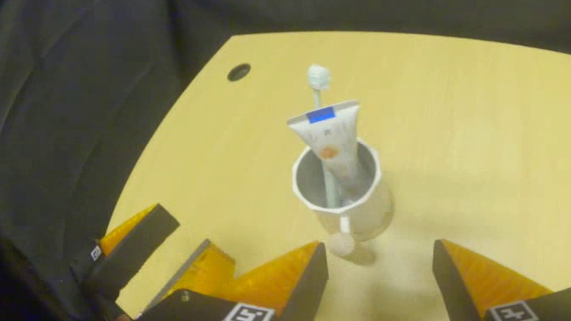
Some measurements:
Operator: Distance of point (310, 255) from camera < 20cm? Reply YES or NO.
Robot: YES.
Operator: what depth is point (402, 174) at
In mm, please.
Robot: 310mm.
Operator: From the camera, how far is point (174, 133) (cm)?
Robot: 55.8cm.
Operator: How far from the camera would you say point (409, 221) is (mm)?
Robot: 282mm.
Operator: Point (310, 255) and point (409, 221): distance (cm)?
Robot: 19.0cm.
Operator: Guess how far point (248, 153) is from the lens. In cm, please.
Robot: 43.5cm.
